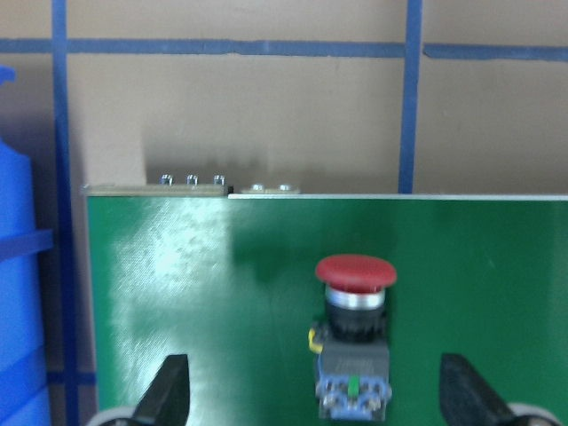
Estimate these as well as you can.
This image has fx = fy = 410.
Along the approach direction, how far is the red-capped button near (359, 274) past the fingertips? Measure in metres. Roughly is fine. 0.06 metres
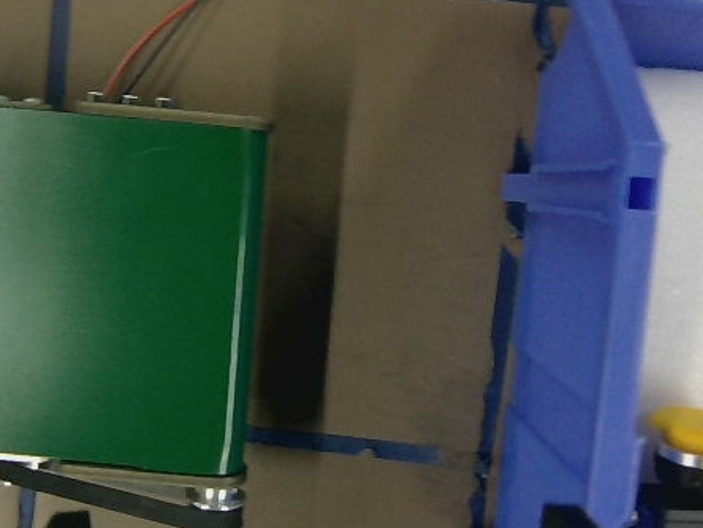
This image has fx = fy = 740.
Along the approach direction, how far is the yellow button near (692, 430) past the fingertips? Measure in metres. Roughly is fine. 0.16 metres
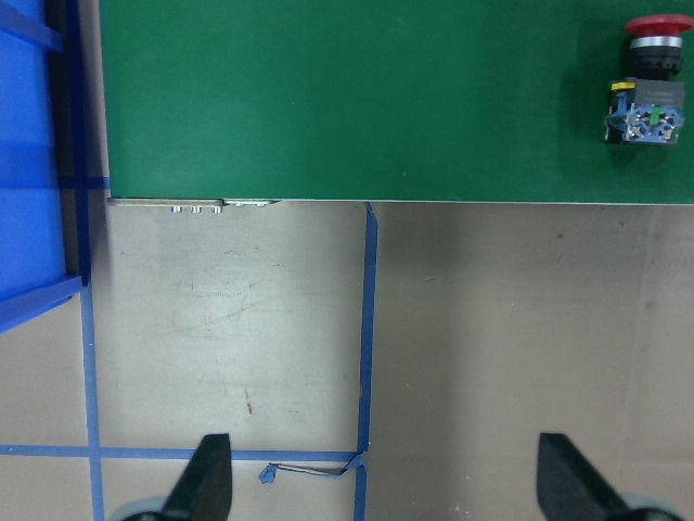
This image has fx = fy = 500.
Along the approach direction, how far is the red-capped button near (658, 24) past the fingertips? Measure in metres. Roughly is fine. 0.18 metres
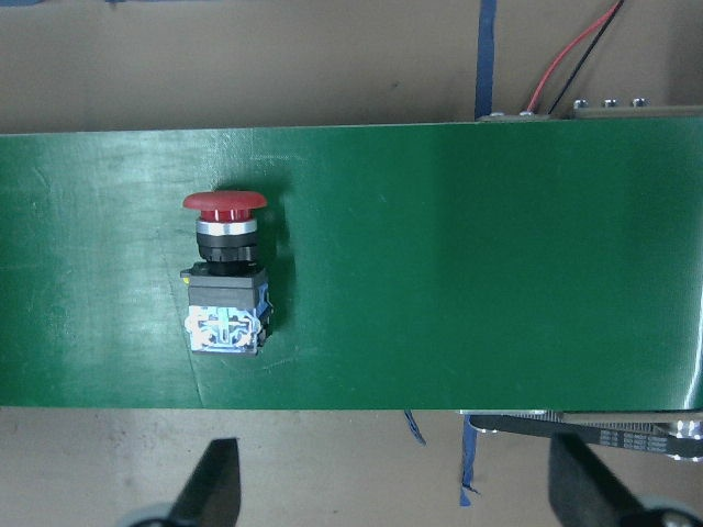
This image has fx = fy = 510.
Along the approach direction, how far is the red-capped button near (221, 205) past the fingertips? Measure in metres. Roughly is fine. 0.10 metres
